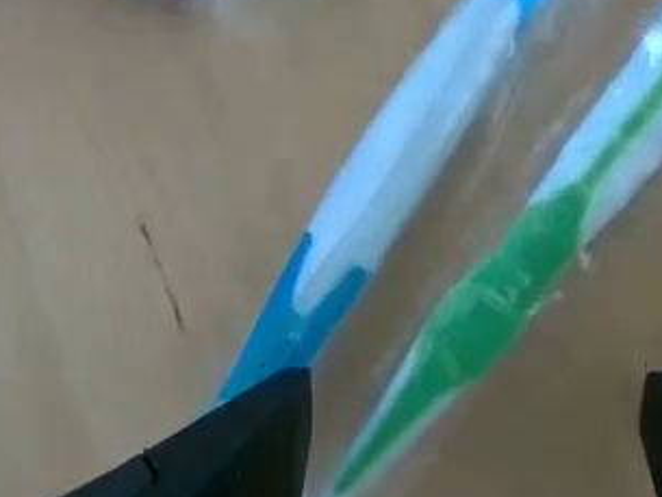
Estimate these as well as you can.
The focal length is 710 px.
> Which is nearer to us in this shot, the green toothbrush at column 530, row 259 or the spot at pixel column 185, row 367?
The green toothbrush at column 530, row 259
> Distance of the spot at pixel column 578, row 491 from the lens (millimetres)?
About 107 mm
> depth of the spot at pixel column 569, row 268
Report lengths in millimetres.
About 102 mm
